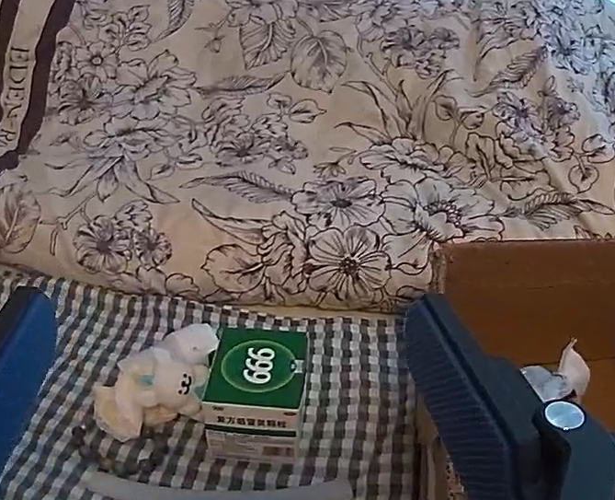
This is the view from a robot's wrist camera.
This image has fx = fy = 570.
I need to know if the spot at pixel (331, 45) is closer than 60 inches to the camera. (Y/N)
Y.
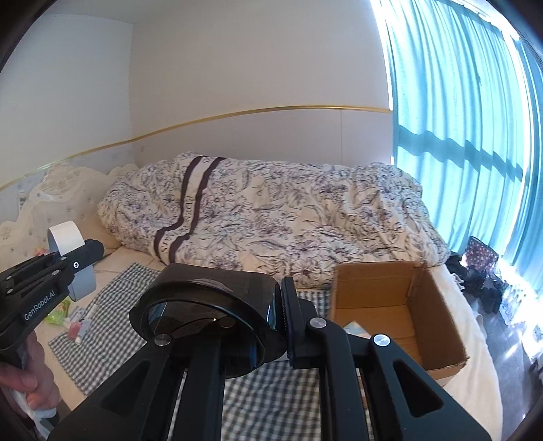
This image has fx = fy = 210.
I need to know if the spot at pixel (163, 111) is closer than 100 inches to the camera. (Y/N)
Y.
